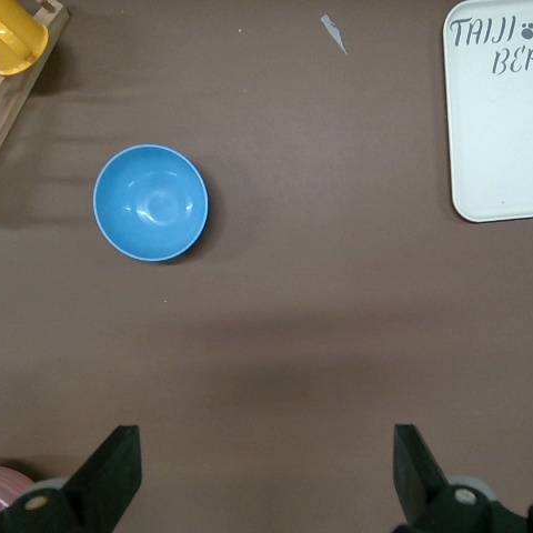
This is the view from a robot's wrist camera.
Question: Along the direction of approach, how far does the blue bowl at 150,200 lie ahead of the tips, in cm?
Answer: The blue bowl at 150,200: 38.4 cm.

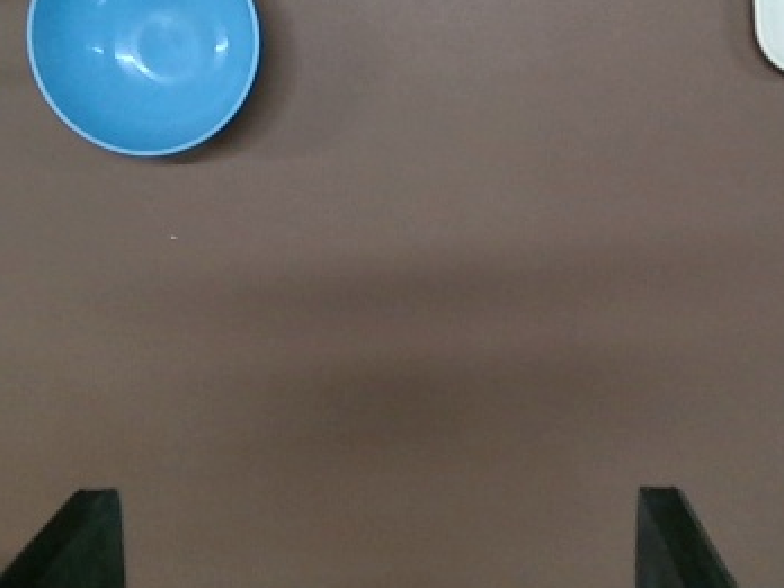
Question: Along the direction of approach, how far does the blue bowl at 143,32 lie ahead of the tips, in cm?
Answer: The blue bowl at 143,32: 38.4 cm.

